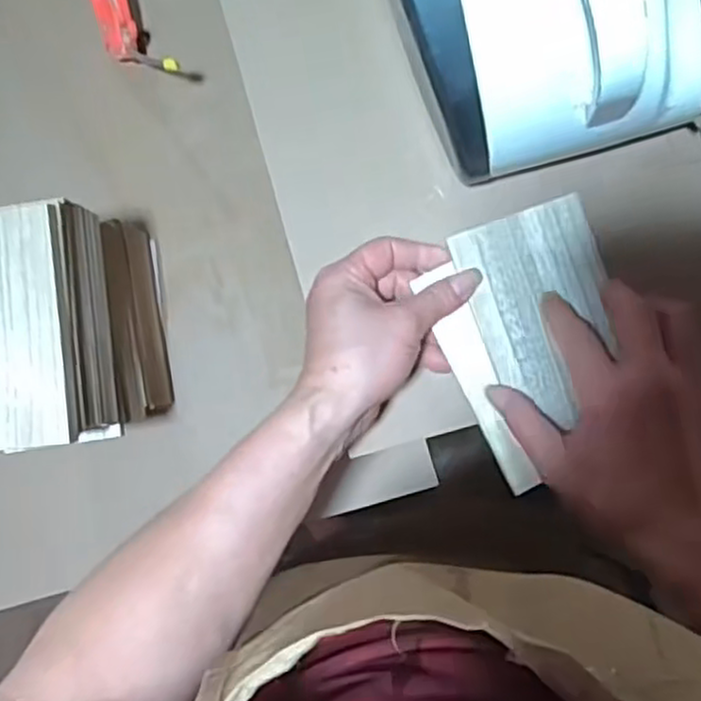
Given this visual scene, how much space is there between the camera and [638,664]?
30.4cm

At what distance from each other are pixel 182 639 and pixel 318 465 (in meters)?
0.12

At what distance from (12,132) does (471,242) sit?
497 mm

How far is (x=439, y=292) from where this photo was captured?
1.550 feet

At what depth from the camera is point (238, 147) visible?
2.256 feet

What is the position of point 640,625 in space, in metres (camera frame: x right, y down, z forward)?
(0.126, 0.120, 0.319)

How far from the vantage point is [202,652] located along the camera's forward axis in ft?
1.26

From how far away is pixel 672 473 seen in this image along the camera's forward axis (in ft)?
1.32

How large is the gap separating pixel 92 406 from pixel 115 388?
40mm

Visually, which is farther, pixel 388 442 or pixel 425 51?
pixel 388 442

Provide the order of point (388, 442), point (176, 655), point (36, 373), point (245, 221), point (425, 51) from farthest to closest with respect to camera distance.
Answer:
point (245, 221)
point (388, 442)
point (36, 373)
point (425, 51)
point (176, 655)

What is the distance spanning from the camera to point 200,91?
0.70 m

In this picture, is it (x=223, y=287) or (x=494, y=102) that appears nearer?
(x=494, y=102)

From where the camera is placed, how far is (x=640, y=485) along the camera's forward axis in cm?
40.3

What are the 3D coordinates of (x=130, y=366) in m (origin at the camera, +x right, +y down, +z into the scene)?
(-0.178, 0.013, 0.588)

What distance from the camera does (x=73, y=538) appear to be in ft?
2.72

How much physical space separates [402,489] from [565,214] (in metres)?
0.28

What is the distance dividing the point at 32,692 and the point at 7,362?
8.90 inches

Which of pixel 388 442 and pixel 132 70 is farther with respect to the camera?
pixel 132 70

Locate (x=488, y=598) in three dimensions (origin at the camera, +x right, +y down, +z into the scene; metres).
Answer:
(0.069, 0.125, 0.367)

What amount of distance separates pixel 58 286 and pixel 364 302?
208 mm

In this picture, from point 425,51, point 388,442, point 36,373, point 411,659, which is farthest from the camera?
point 388,442

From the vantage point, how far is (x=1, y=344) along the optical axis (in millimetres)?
488
